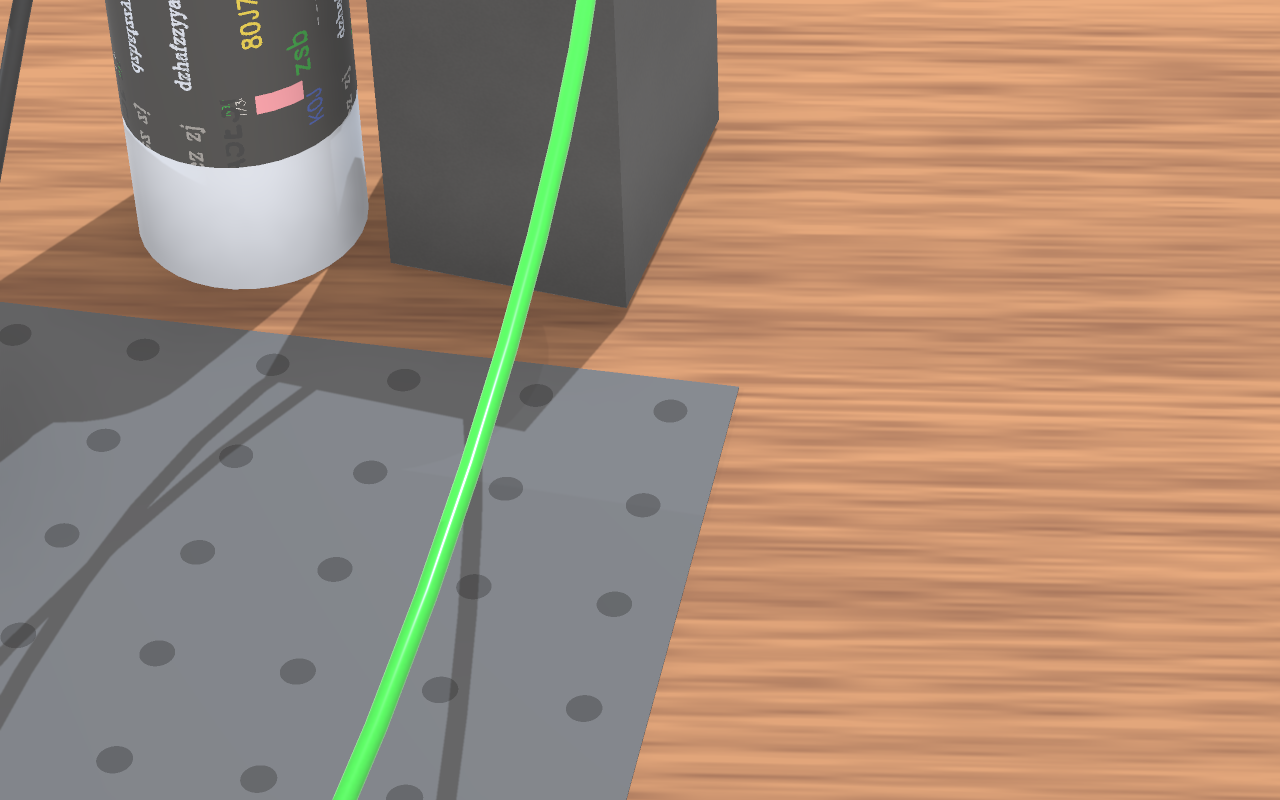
**From where this photo was taken, how far away is the surface at (241, 17) in centimeters? Round it. Write numbers in words.**
Ninety-seven centimetres.

**From where this photo was taken, how far away is the surface at (348, 174) in centimeters? Round it. Write numbers in words.**
One hundred three centimetres.

**From where this photo was taken, how far away is the surface at (425, 265) in centimeters? Round it. Write numbers in words.**
One hundred three centimetres.

